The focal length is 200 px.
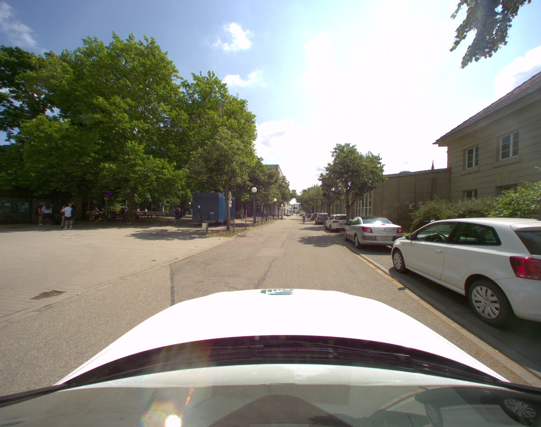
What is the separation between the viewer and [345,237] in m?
11.3

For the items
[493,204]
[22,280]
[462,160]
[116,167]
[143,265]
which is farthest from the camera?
[462,160]

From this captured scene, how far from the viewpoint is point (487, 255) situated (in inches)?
112

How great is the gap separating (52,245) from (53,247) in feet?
1.30

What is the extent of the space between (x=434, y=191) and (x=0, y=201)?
34864 mm

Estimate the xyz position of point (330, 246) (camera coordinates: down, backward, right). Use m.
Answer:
(1.59, -9.39, 2.59)

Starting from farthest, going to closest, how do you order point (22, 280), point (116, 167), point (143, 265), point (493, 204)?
point (116, 167) > point (493, 204) > point (143, 265) > point (22, 280)

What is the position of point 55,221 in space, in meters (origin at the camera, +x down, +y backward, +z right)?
(0.90, -19.52, -21.10)

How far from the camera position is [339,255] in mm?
7412

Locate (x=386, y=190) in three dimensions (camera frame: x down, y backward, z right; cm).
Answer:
(-183, -1733, 961)

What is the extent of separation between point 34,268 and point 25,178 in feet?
55.0

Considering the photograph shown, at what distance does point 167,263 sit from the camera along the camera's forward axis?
6296 millimetres

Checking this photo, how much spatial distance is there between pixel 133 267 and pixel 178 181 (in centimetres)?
1425

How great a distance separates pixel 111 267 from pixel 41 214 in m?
18.3

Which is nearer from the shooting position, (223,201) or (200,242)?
(200,242)

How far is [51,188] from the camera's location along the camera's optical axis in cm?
1577

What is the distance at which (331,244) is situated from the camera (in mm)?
10126

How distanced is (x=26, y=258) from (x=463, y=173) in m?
24.2

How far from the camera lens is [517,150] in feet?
38.0

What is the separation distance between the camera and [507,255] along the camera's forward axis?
2.60 metres

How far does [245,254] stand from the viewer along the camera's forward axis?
25.0 ft

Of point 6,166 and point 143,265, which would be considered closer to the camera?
point 143,265

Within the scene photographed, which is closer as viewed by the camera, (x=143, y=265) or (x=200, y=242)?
(x=143, y=265)
